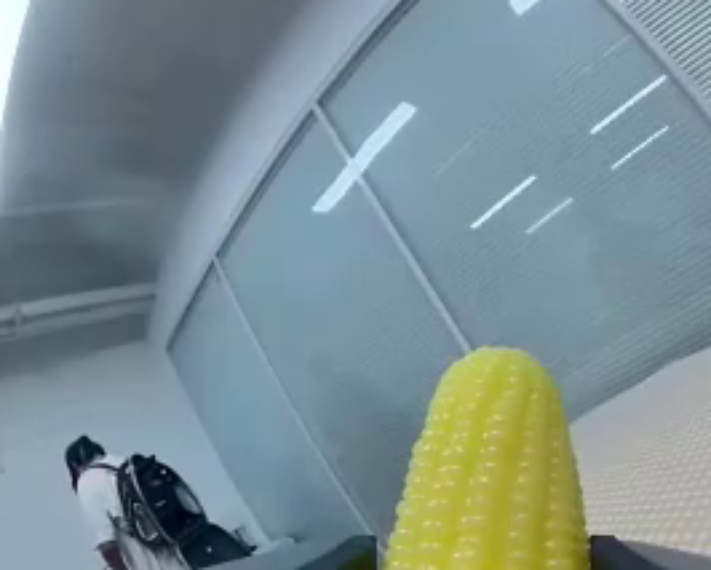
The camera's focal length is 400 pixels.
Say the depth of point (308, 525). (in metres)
2.22
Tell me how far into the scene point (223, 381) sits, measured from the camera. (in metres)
2.55
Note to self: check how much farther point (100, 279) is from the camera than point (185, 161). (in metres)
0.53
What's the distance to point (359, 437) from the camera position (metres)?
1.83
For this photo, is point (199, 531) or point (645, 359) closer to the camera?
point (645, 359)
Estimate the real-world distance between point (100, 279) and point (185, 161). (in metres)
1.24
